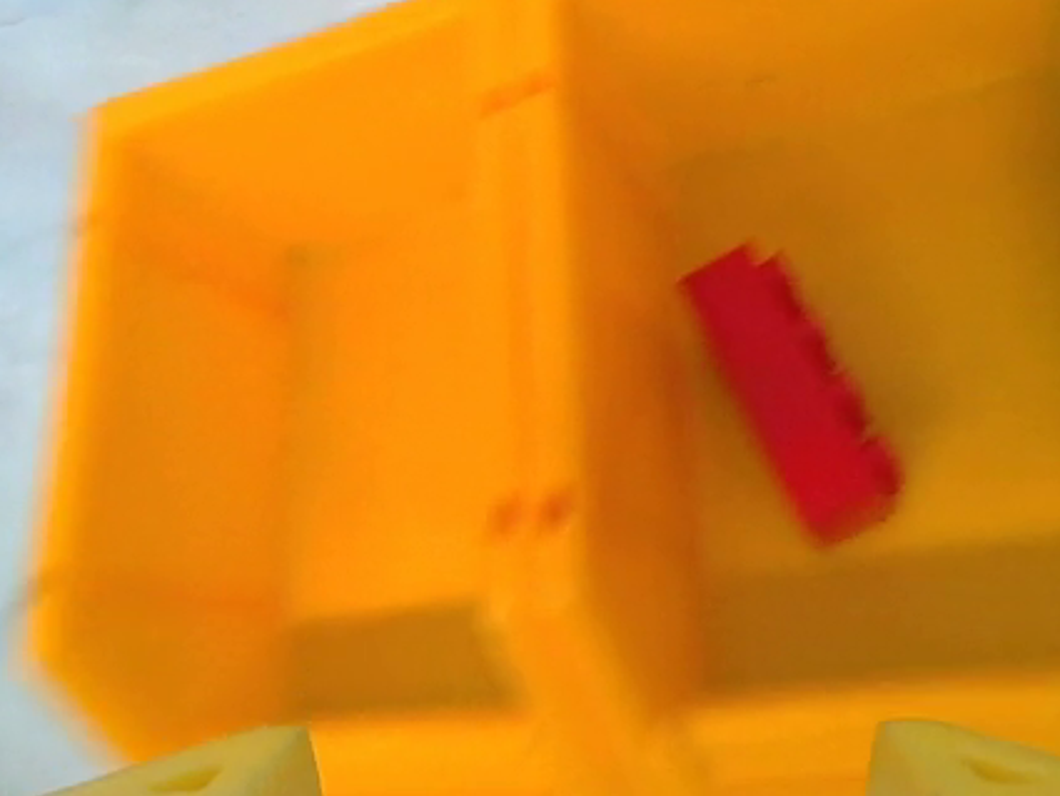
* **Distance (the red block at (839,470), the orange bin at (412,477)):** 4.9 inches
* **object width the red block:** 0.8 inches
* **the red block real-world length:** 2.6 inches
